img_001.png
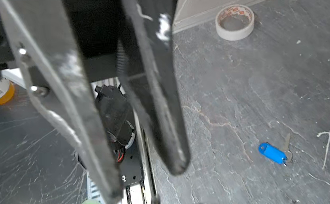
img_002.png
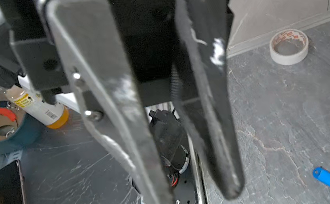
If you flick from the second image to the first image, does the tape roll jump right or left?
left
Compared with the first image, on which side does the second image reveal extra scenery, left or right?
left
